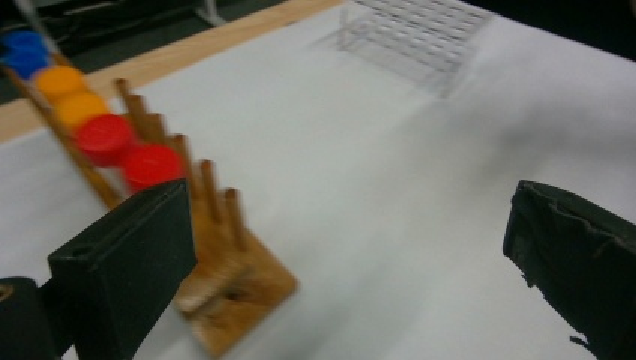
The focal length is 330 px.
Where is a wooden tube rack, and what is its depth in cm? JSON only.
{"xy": [239, 282], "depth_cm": 21.1}
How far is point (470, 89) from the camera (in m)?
0.395
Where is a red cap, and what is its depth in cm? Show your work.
Pixel: (104, 137)
Edge pixels: (88, 157), (125, 120)
Span in pixels = √((125 − 88)² + (157 − 120)²) = 52 px
True span ≈ 2.0 cm
Distance from the camera = focal length × true span ÷ span in pixels = 330 × 2.0 ÷ 52 = 12.7 cm
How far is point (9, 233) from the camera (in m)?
0.242
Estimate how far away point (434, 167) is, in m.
0.308
